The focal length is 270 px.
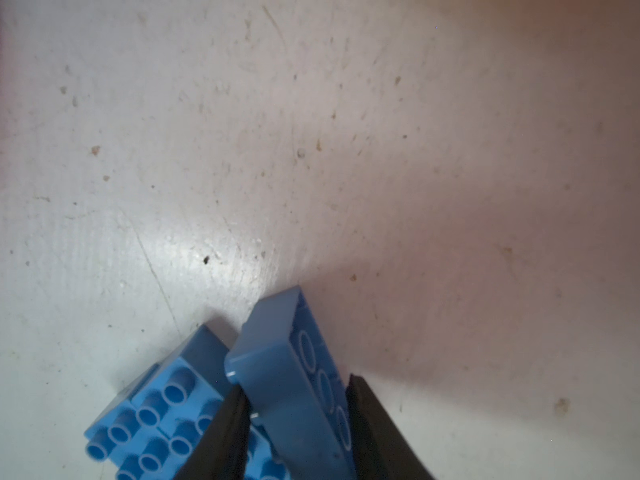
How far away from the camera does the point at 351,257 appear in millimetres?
97

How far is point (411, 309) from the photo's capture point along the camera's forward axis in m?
0.10

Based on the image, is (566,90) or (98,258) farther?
(98,258)

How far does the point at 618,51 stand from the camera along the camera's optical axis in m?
0.08

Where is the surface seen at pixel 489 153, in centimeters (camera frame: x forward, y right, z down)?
(8.6, 5.2, -2.5)

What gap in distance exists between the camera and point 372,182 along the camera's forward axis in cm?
9.0

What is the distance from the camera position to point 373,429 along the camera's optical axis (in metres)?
0.07

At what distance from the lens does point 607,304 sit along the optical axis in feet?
0.32

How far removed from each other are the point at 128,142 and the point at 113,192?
1.9 cm

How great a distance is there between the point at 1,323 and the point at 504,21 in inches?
8.75

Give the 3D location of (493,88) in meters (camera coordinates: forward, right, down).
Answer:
(0.082, 0.050, -0.041)

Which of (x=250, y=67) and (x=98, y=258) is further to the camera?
(x=98, y=258)

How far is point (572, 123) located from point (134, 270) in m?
0.16

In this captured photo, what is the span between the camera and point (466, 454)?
0.387ft

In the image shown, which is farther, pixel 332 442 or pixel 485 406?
pixel 485 406

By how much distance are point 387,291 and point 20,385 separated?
0.600 feet

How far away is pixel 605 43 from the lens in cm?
7.8

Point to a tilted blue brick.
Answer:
(280, 353)
